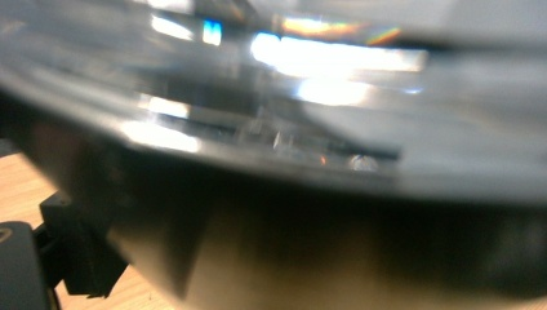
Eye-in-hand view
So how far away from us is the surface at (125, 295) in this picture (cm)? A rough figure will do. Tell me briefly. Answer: 27 centimetres from the camera.
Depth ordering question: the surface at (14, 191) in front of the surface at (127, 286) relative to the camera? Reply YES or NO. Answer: NO
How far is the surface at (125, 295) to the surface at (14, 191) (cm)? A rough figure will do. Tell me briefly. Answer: roughly 23 centimetres
